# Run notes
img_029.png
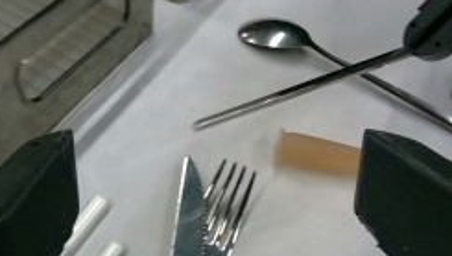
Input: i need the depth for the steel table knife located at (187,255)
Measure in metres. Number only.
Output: 0.186
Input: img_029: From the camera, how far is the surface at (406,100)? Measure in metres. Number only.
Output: 0.268
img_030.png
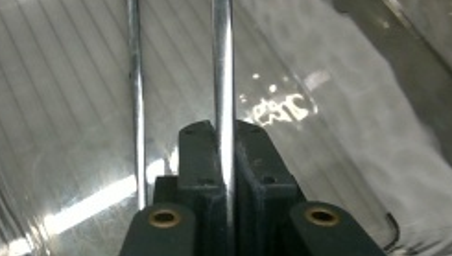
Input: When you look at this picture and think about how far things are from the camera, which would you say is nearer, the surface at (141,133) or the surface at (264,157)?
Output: surface at (264,157)
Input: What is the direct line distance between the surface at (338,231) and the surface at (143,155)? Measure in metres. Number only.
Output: 0.126
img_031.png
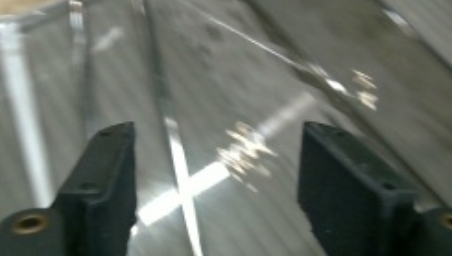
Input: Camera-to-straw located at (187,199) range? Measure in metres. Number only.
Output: 0.208
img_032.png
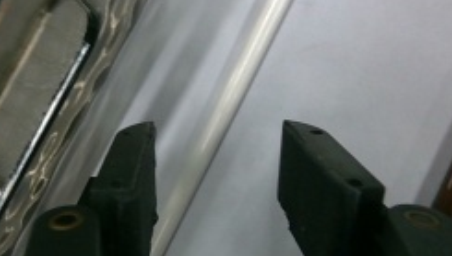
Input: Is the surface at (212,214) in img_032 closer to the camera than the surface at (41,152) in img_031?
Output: Yep.
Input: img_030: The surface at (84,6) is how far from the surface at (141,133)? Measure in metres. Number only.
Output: 0.079
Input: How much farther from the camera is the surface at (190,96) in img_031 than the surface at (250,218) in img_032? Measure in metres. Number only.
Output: 0.108
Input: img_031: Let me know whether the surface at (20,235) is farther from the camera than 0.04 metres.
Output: Yep.
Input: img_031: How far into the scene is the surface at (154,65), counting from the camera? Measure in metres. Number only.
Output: 0.241
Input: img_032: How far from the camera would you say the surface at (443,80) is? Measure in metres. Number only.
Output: 0.131
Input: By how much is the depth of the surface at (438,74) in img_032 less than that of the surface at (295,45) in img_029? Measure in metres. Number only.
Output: 0.153
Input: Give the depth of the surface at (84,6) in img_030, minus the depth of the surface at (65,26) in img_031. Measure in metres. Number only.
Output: -0.038
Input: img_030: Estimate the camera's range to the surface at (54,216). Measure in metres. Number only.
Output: 0.163
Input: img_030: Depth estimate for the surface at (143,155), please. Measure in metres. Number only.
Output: 0.182
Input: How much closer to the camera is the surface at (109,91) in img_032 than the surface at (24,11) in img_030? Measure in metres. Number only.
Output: 0.072
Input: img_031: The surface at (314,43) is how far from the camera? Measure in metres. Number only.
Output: 0.235
